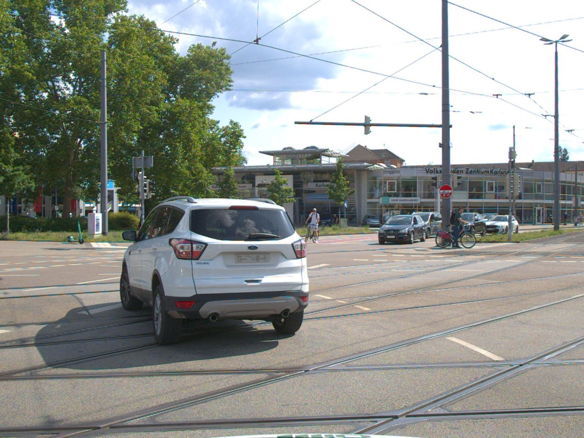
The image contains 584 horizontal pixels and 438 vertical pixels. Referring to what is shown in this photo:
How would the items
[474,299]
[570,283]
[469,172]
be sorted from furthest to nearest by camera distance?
[469,172]
[570,283]
[474,299]

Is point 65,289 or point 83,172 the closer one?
point 65,289

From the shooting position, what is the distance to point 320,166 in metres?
75.0

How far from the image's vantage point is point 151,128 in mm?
52422

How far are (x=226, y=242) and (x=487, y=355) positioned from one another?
9.93ft

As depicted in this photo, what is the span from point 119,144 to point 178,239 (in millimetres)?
43167

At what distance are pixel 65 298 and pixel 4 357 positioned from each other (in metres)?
4.55

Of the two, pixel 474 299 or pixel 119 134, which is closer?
pixel 474 299

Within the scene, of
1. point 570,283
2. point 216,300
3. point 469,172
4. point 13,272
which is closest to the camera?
point 216,300

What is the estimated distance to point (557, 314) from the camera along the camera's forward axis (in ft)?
29.2

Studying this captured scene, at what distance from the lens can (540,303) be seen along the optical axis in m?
9.82

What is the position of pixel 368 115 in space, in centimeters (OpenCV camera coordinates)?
(385, -496, 2950)

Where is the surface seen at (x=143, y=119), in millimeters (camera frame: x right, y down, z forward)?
(-11379, -7297, 45266)

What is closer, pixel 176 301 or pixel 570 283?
pixel 176 301

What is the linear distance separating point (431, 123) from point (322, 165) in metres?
46.4

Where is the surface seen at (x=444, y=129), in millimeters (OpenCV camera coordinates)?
(6988, -3926, 27033)

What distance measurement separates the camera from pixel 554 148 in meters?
45.5

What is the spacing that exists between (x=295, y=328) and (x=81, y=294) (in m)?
6.01

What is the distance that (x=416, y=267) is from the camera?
658 inches

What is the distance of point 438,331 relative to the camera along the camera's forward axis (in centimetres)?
775

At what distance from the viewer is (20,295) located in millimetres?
11130

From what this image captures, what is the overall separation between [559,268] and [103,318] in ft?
42.0

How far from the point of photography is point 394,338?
23.6 ft
